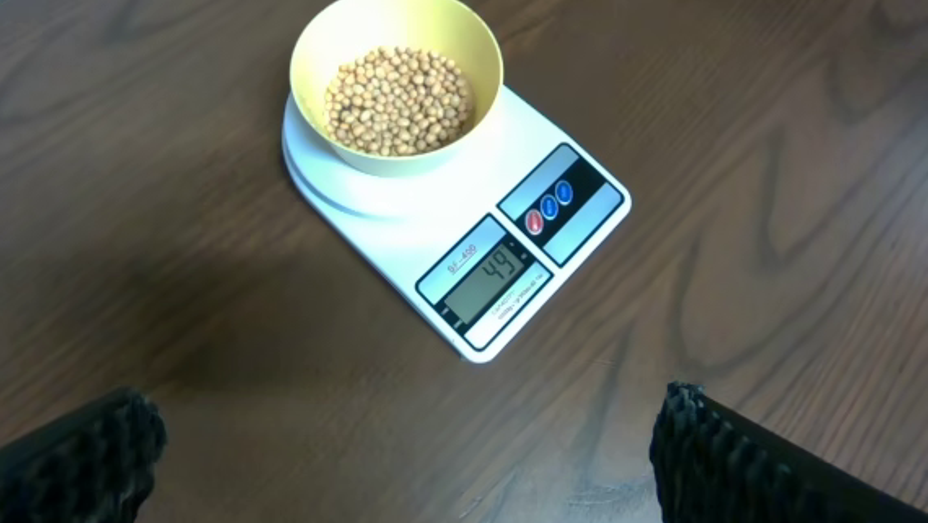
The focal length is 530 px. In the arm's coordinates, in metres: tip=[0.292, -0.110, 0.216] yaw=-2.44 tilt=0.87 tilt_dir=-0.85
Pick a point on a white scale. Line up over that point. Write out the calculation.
White scale: pixel (477, 232)
Where the gripper would land: (417, 452)
Gap right in the image ≈ 0.036 m
Gap up in the image ≈ 0.124 m
Image right, in the arm's axes = (cos(yaw), sin(yaw)) = (cos(-2.44), sin(-2.44)) = (-0.764, -0.645)
Image up, in the arm's axes = (-sin(yaw), cos(yaw)) = (0.645, -0.764)
Move = gap right * image right + gap up * image up = 0.036 * (-0.764, -0.645) + 0.124 * (0.645, -0.764) = (0.052, -0.118) m
Goal = tip + move = (0.292, -0.110) + (0.052, -0.118) = (0.344, -0.228) m
Length of the move = sqrt(0.052^2 + (-0.118)^2) = 0.129 m
Lined up before moving (within 0.02 m)? 0.129 >= 0.02, so no
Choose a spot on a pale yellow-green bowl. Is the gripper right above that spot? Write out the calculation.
Pale yellow-green bowl: pixel (391, 15)
Where the gripper would land: (417, 452)
Gap right in the image ≈ -0.016 m
Gap up in the image ≈ 0.247 m
Image right, in the arm's axes = (cos(yaw), sin(yaw)) = (cos(-2.44), sin(-2.44)) = (-0.764, -0.645)
Image up, in the arm's axes = (-sin(yaw), cos(yaw)) = (0.645, -0.764)
Move = gap right * image right + gap up * image up = -0.016 * (-0.764, -0.645) + 0.247 * (0.645, -0.764) = (0.172, -0.178) m
Goal = tip + move = (0.292, -0.110) + (0.172, -0.178) = (0.464, -0.288) m
Length of the move = sqrt(0.172^2 + (-0.178)^2) = 0.248 m
Lined up (within 0.02 m)? 0.248 >= 0.02, so no
